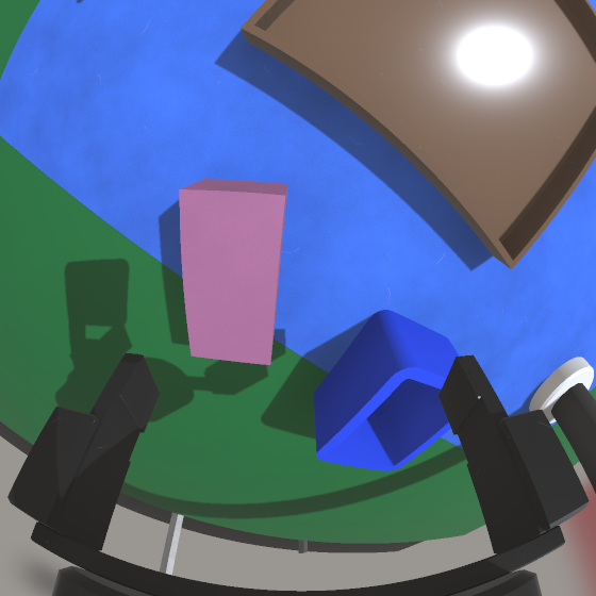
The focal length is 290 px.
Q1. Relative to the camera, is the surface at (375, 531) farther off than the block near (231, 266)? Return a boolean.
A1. True

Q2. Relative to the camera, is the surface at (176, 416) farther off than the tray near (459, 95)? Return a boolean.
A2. True

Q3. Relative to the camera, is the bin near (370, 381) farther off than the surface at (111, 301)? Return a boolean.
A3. False

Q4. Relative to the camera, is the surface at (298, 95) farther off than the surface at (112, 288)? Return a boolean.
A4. False

